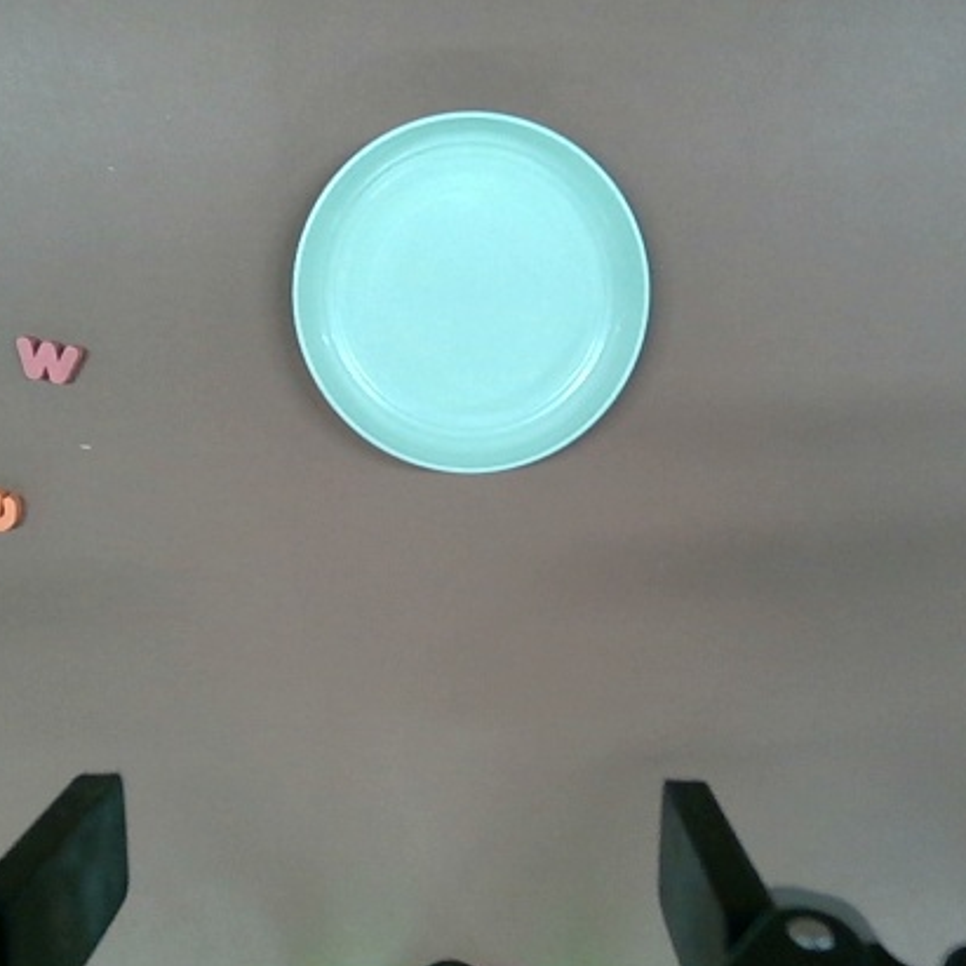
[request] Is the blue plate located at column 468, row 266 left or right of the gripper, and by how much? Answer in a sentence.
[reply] Measured left/right from the fingertips, the blue plate sits 1.8 cm right.
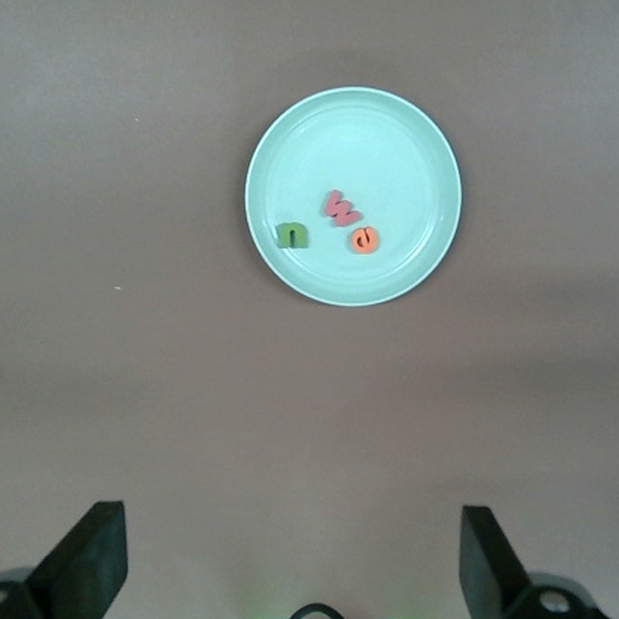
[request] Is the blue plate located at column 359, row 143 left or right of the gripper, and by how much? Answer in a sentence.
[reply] Measured left/right from the fingertips, the blue plate sits 3.6 cm right.
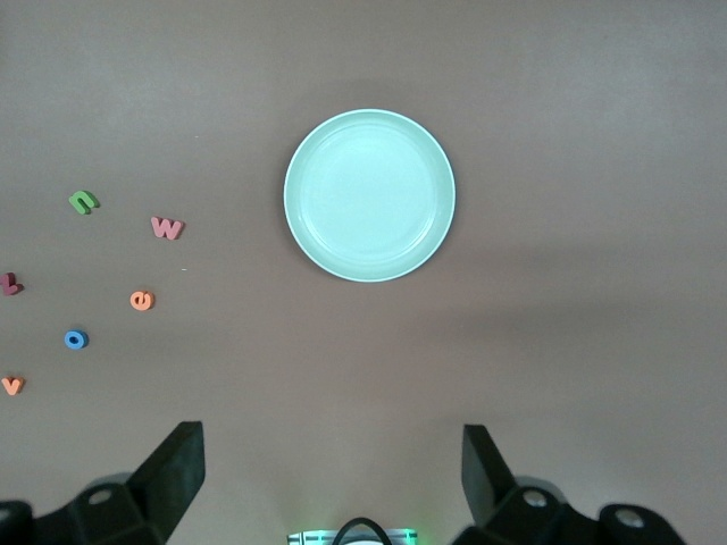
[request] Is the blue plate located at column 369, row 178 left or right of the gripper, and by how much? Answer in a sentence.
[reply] Measured left/right from the fingertips, the blue plate sits 1.8 cm right.
